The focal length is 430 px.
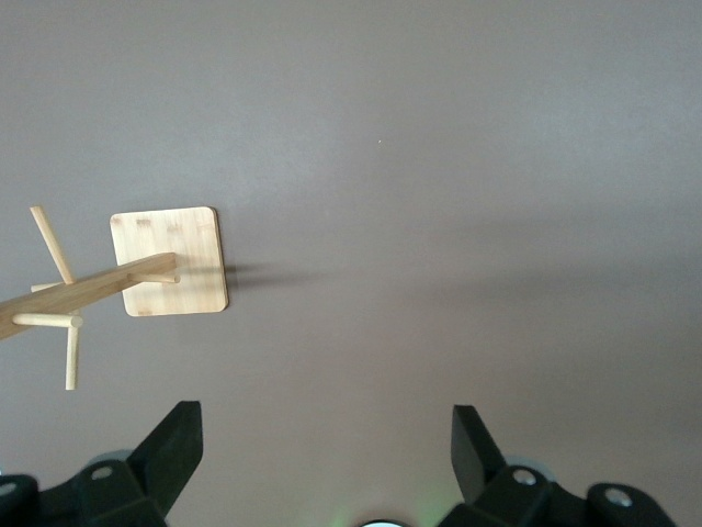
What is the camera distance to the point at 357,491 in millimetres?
711

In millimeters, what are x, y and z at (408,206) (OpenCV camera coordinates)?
(78, -89, 617)

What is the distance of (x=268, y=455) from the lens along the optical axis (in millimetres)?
705

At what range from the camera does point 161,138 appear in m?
0.613

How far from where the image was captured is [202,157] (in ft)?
2.020

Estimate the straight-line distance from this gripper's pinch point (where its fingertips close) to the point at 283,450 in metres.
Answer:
0.598

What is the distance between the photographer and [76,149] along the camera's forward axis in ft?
2.039

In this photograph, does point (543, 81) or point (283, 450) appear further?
point (283, 450)

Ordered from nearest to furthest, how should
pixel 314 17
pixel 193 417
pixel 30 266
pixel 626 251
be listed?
1. pixel 193 417
2. pixel 314 17
3. pixel 626 251
4. pixel 30 266

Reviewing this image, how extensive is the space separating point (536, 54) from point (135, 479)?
65.2 cm

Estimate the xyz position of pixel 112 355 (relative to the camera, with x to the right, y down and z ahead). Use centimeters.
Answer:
(-39.1, 14.0, 68.2)

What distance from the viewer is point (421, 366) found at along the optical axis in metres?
0.663

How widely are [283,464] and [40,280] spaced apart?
48.9 cm

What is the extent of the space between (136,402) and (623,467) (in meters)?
0.801

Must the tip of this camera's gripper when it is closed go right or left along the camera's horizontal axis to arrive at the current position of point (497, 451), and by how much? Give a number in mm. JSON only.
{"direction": "right", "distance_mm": 51}

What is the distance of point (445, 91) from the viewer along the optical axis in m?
0.585

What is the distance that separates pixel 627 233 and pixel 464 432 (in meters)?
0.608

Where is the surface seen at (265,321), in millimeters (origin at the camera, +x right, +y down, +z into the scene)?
(-137, 82, 660)

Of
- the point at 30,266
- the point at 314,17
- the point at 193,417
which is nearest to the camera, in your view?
the point at 193,417

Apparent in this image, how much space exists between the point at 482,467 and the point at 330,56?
0.584 metres

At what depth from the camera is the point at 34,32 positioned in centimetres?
59.3

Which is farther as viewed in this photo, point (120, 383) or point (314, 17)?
point (120, 383)

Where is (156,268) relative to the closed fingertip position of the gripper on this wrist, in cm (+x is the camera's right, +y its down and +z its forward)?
(-25.4, -6.2, 40.1)

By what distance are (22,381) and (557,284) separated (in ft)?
2.855

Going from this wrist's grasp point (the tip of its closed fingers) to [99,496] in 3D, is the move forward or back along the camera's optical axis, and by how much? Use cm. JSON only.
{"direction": "back", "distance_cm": 6.9}

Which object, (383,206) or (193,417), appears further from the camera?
(383,206)

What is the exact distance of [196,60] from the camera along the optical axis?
59.1cm
